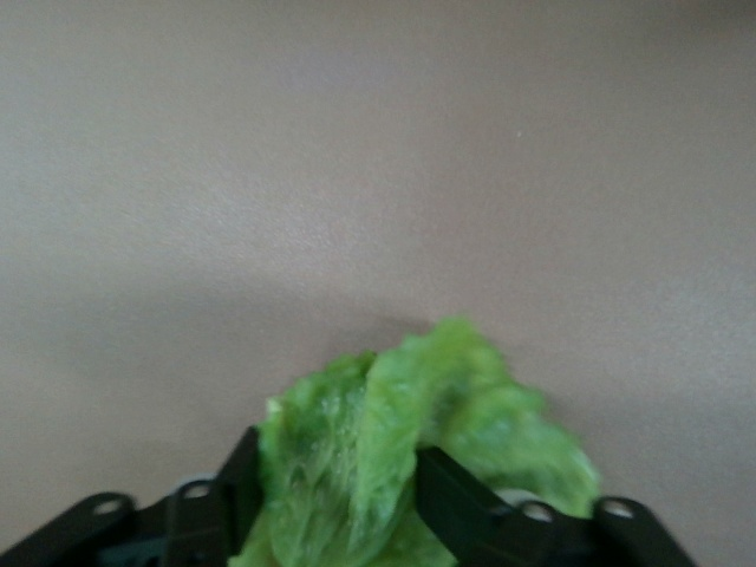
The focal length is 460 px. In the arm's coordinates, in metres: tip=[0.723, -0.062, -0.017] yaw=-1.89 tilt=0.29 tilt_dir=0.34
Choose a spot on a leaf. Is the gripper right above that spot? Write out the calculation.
Leaf: pixel (402, 454)
Going straight down, the gripper lands at: (350, 451)
Gap right in the image ≈ 0.024 m
Gap up in the image ≈ 0.010 m
Image right, in the arm's axes = (cos(yaw), sin(yaw)) = (cos(-1.89), sin(-1.89)) = (-0.314, -0.949)
Image up, in the arm's axes = (-sin(yaw), cos(yaw)) = (0.949, -0.314)
Move = gap right × image right + gap up × image up = 0.024 × (-0.314, -0.949) + 0.010 × (0.949, -0.314) = (0.002, -0.026) m
Target = tip + move = (0.723, -0.062) + (0.002, -0.026) = (0.725, -0.088) m
Length of the move = √(0.002² + (-0.026)²) = 0.026 m
Lined up (within 0.02 m)? 0.026 ≥ 0.02, so no
